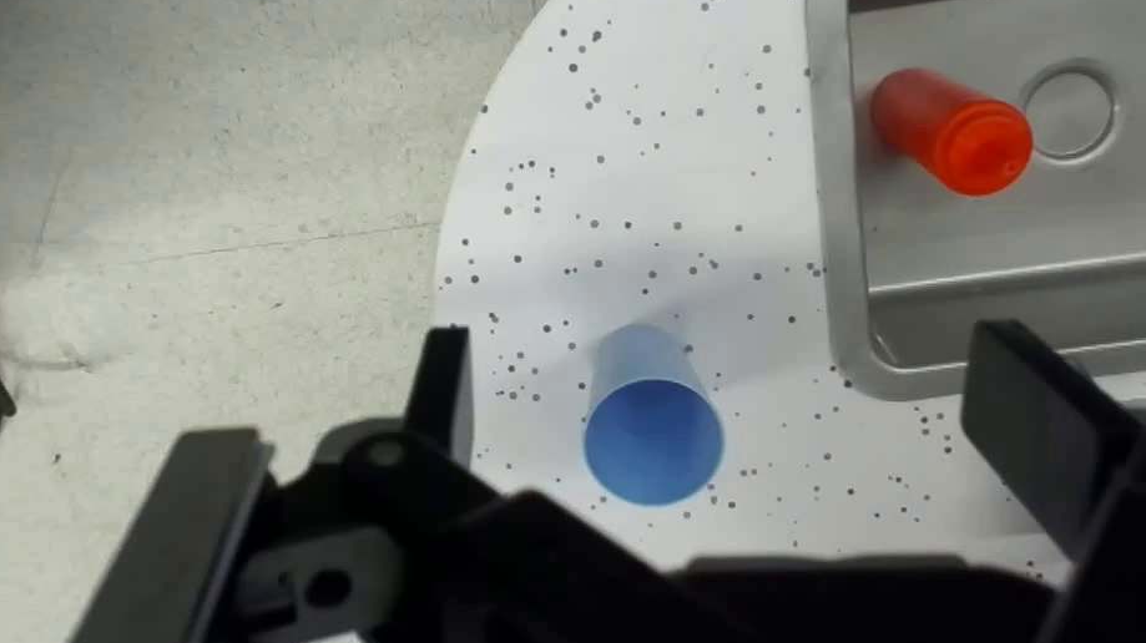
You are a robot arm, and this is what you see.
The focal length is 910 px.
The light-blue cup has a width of 4 cm.
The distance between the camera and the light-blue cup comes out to 30 cm.
